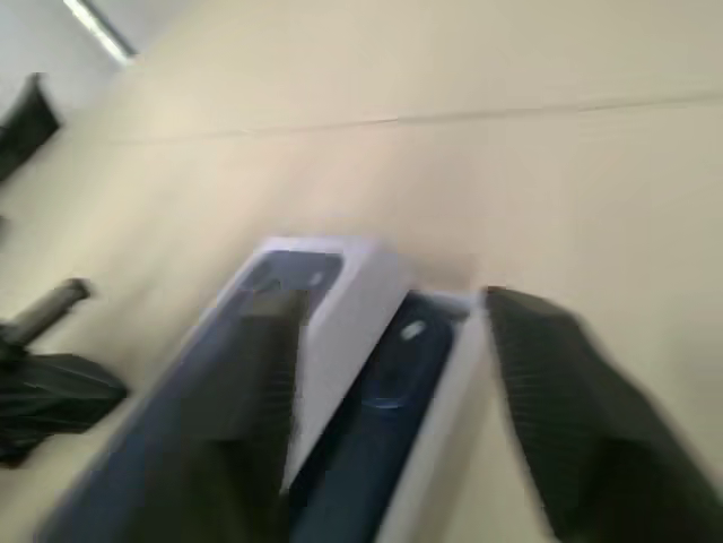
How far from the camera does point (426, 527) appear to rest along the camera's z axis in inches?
5.22

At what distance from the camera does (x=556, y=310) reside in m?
0.080

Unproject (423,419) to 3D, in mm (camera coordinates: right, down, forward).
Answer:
(23, 50, 150)

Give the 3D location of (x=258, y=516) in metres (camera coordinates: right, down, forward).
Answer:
(-0.015, 0.037, 0.067)

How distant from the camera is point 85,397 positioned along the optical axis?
231mm

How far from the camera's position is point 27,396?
0.216 meters

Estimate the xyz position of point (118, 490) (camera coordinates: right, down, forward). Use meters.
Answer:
(-0.034, 0.031, 0.063)

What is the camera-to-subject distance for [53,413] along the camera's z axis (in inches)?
8.59

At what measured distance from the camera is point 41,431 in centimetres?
21.5

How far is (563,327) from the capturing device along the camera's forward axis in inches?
2.95

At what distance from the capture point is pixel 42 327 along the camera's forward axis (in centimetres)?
23.8

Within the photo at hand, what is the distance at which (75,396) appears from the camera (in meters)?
0.227
